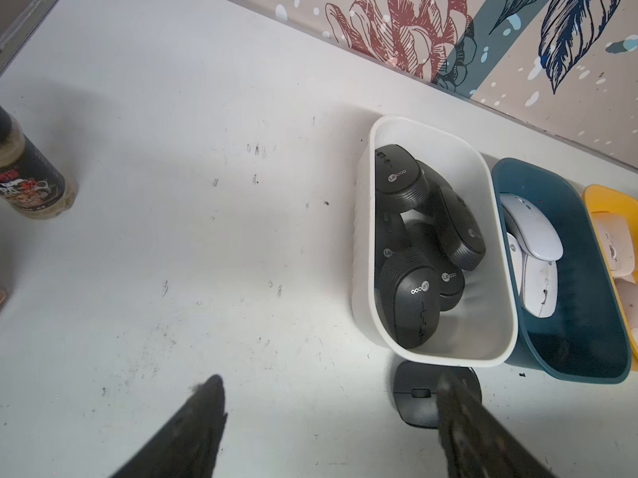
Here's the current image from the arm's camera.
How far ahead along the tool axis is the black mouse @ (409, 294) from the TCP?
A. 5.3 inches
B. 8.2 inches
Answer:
A
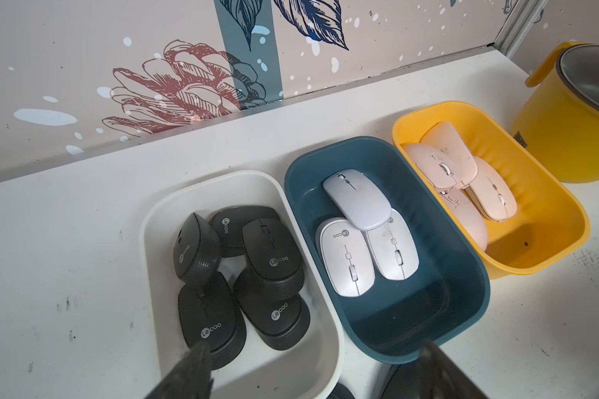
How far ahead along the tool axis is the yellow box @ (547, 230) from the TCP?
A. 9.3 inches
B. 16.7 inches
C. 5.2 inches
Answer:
A
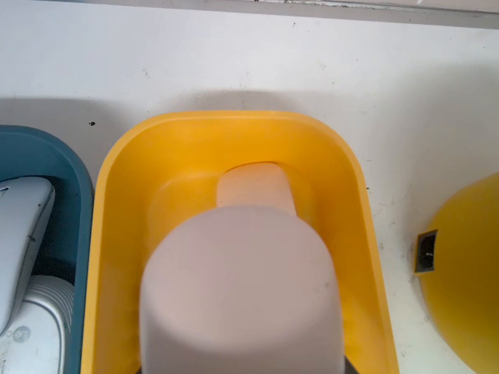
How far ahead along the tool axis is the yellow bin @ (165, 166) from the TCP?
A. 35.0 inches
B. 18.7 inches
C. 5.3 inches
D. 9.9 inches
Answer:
C
